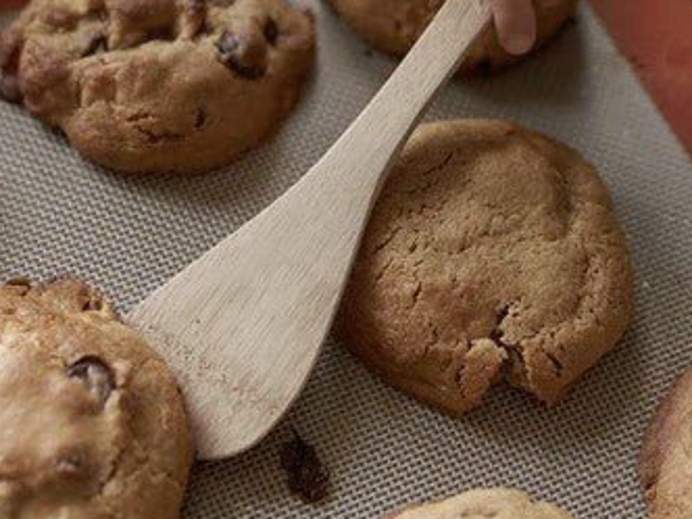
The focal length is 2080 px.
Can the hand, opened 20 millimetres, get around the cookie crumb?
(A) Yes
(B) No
A
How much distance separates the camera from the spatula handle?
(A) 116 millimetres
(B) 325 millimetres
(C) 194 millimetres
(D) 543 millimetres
D
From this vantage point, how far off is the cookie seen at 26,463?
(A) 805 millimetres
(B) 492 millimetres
B
